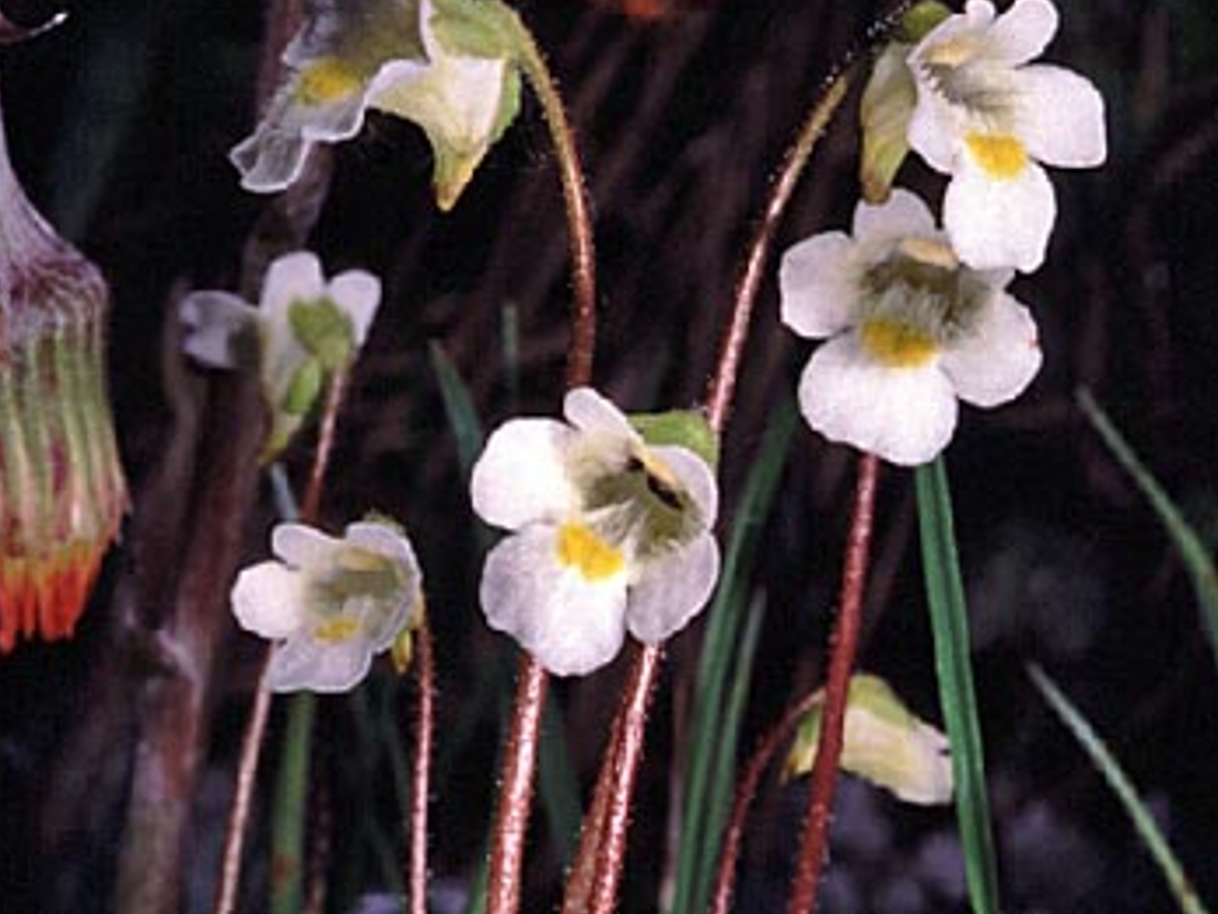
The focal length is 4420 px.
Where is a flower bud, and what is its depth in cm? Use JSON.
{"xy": [15, 432], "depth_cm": 19.9}
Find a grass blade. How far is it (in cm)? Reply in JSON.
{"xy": [971, 779], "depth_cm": 21.1}
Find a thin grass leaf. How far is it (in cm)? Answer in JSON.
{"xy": [708, 779], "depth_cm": 23.4}
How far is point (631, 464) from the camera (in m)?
0.19
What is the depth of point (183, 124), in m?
0.28
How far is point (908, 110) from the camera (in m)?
0.19
